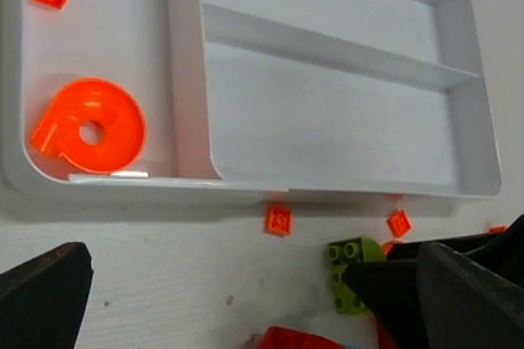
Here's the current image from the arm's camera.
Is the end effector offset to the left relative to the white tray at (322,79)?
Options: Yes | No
Yes
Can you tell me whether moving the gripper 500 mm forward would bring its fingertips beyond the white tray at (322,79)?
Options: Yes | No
Yes
